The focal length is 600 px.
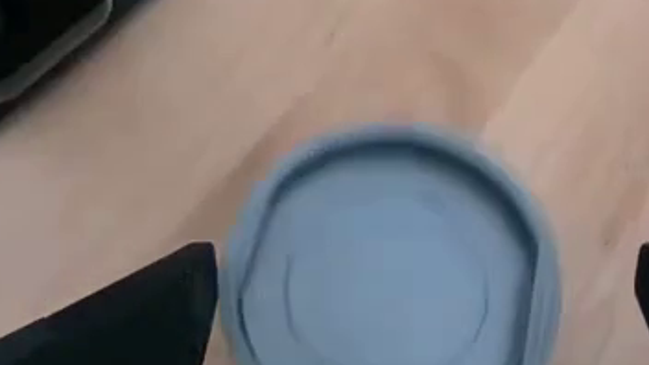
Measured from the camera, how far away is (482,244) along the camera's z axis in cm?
11.5

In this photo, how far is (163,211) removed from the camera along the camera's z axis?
153 mm

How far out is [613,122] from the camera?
6.34 inches

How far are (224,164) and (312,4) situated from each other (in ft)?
0.188

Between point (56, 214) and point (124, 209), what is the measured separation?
0.016m

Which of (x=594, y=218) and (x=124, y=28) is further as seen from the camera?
(x=124, y=28)

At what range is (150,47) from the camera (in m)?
0.172

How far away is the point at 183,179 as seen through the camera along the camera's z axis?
0.511 feet

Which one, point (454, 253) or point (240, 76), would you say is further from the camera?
point (240, 76)

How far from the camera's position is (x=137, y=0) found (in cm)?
17.7

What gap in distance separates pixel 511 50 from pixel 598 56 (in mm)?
26

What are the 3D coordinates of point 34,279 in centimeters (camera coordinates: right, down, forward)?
(-6.7, 2.2, 14.6)

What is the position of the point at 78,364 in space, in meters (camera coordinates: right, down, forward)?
(-0.027, 0.020, 0.070)

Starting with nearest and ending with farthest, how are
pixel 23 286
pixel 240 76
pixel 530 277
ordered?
1. pixel 530 277
2. pixel 23 286
3. pixel 240 76

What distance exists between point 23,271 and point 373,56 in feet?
0.342

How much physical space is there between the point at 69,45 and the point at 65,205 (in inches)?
1.62

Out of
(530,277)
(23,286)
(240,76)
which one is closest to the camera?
(530,277)

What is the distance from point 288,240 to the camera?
11.6 centimetres

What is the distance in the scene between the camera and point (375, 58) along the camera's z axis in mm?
170

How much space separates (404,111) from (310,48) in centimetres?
3.3

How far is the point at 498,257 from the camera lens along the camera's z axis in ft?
0.374

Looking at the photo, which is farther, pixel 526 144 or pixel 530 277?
pixel 526 144

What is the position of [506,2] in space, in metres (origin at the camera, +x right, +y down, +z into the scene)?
(0.056, -0.055, 0.178)
